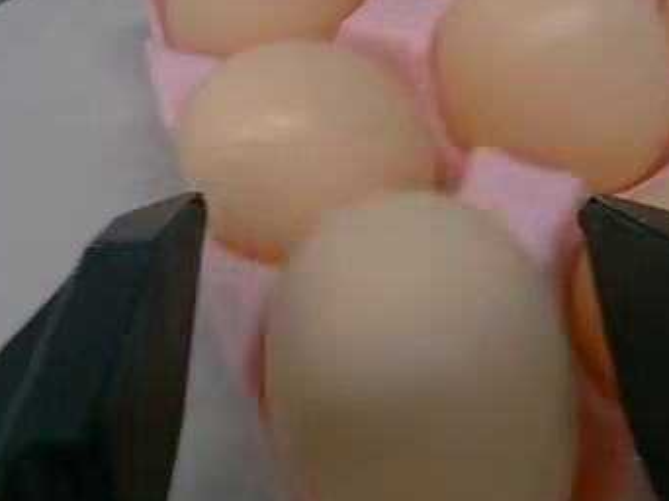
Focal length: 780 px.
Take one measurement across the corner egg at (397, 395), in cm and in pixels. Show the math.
Real span ≈ 3.6 cm
Edges: (267, 395), (576, 395)
Span in pixels = 576 - 267 = 309 px
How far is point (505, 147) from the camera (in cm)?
11.8
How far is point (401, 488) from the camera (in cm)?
8.2
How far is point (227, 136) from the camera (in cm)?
10.9
